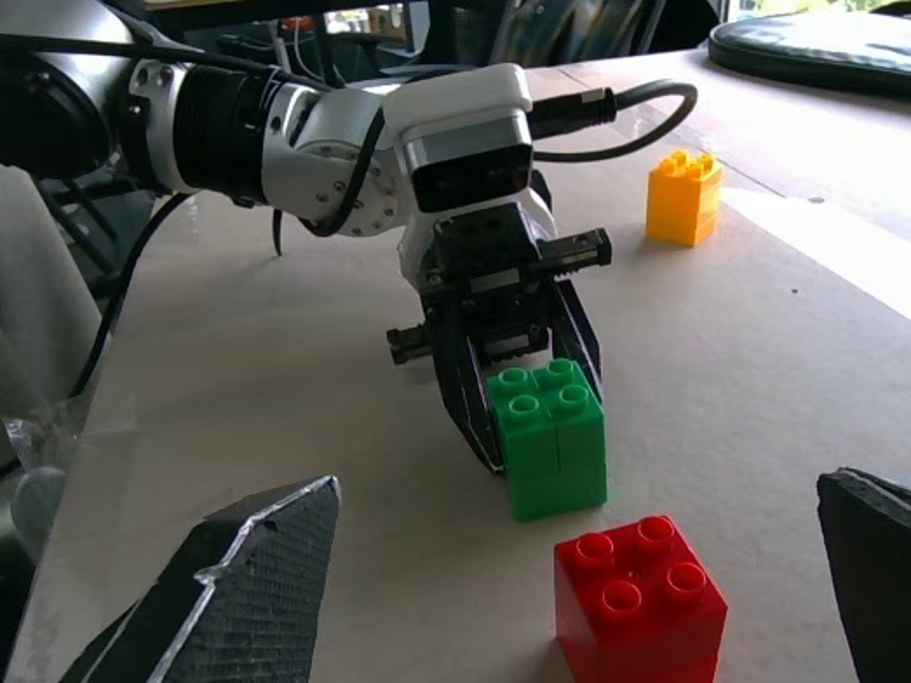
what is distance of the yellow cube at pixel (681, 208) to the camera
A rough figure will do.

Close to 0.37 metres.

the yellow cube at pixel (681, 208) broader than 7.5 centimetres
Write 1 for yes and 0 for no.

0

